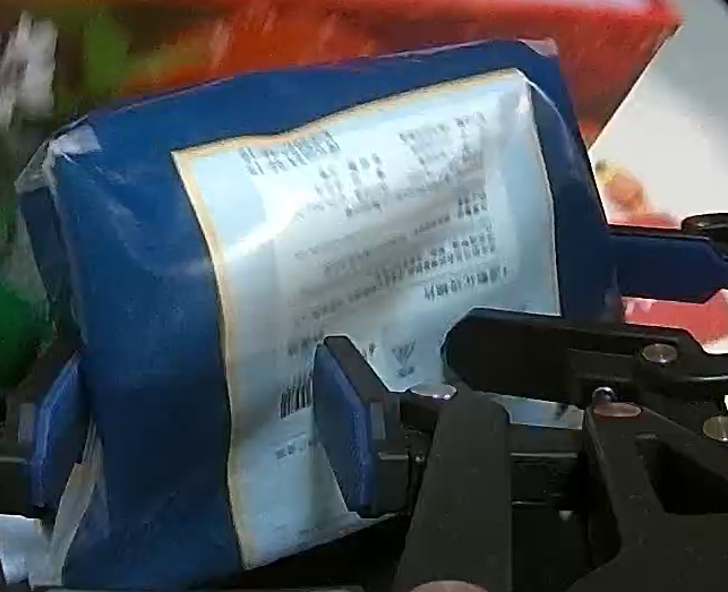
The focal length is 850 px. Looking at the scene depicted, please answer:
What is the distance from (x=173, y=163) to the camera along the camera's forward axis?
146 mm

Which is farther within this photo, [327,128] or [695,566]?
[327,128]

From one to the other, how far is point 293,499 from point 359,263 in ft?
0.16

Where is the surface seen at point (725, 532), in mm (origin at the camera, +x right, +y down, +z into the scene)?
(35, 24, 74)

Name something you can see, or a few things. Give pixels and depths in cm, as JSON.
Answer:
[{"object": "pale printed label", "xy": [330, 284], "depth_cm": 15.9}]

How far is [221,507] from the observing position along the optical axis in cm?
15.9

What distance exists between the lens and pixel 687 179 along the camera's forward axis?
1.551ft

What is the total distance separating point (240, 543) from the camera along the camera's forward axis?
0.16 m

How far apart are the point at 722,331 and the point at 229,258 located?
1.116 feet

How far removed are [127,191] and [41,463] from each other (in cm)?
6.0

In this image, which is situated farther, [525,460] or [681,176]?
[681,176]

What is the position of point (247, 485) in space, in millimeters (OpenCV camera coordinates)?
(-21, 37, 160)

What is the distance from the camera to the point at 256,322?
0.498 ft

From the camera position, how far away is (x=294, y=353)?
158mm

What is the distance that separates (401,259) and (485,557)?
10.1 centimetres

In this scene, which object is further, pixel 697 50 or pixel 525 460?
pixel 697 50

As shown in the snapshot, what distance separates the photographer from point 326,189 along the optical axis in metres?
0.16

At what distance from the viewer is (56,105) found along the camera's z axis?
224 millimetres
